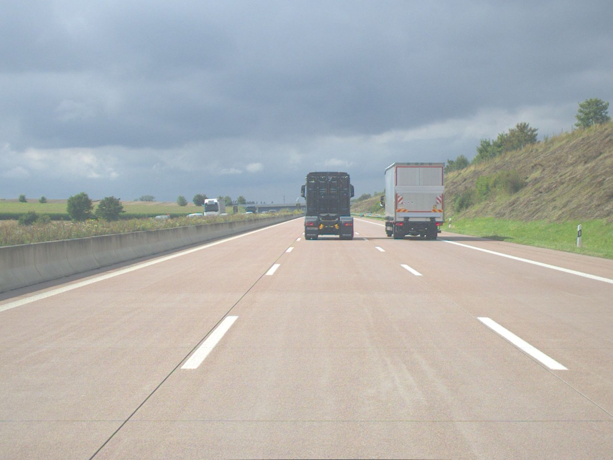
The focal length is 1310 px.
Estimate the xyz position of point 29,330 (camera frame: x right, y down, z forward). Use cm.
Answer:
(-342, 123, 1627)

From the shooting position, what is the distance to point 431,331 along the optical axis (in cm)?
1625

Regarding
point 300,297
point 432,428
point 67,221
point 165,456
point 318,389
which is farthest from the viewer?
point 67,221

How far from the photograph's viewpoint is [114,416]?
967 centimetres

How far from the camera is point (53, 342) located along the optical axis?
14.9m

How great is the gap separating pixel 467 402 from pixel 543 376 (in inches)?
65.1

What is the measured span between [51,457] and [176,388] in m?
3.05

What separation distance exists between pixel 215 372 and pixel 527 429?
12.9ft

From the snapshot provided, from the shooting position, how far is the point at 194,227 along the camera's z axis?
56497 millimetres

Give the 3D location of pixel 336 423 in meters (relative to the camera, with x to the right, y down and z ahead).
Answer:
(0.22, 1.37, 9.35)

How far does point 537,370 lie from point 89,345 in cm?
511

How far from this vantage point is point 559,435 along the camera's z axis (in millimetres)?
8771

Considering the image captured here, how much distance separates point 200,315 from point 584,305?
245 inches

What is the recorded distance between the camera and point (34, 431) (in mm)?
9026

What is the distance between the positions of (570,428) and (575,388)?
6.59ft

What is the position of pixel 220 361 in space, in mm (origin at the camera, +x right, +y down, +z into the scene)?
(-858, 1302, 13117)

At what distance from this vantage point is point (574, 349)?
46.4ft

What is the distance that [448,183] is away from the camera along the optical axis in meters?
65.6

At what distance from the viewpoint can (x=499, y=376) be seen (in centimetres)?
1203

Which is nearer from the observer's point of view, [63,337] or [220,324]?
[63,337]

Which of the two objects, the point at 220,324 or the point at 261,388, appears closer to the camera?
the point at 261,388

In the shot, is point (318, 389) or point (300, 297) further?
point (300, 297)

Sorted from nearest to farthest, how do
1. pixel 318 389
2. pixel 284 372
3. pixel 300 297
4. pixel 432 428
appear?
pixel 432 428 < pixel 318 389 < pixel 284 372 < pixel 300 297
